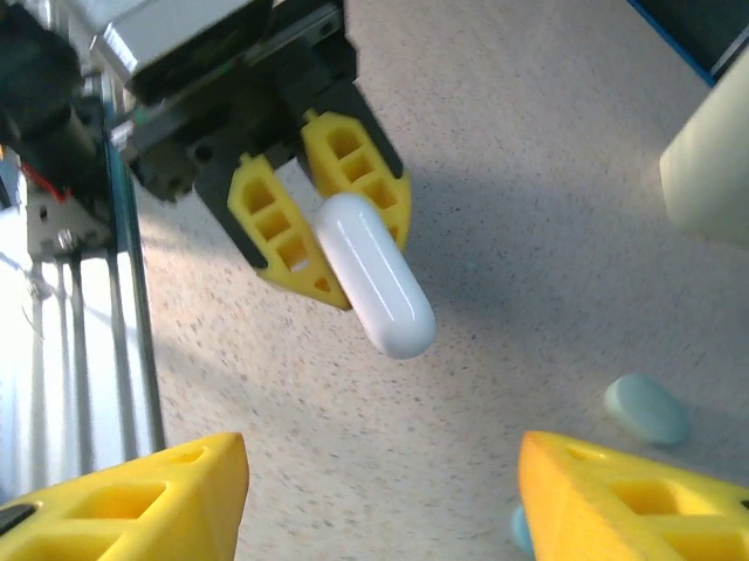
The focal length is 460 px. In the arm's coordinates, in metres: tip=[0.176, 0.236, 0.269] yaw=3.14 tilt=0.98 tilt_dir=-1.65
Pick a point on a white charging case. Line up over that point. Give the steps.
White charging case: pixel (375, 276)
Where the gripper would land: (343, 516)
Error right in the picture ≈ 0.001 m
Error up in the picture ≈ 0.058 m
Picture right, in the arm's axes = (cos(yaw), sin(yaw)) = (cos(3.14), sin(3.14)) = (-1.000, 0.002)
Picture up, in the arm's axes = (-sin(yaw), cos(yaw)) = (-0.002, -1.000)
Move = error right · picture right + error up · picture up = 0.001 · (-1.000, 0.002) + 0.058 · (-0.002, -1.000) = (-0.001, -0.058) m
Target = tip + move = (0.176, 0.236) + (-0.001, -0.058) = (0.175, 0.178) m
Length of the move = √((-0.001)² + (-0.058)²) = 0.058 m
Lined up to begin with (within 0.02 m)? 0.058 ≥ 0.02, so no
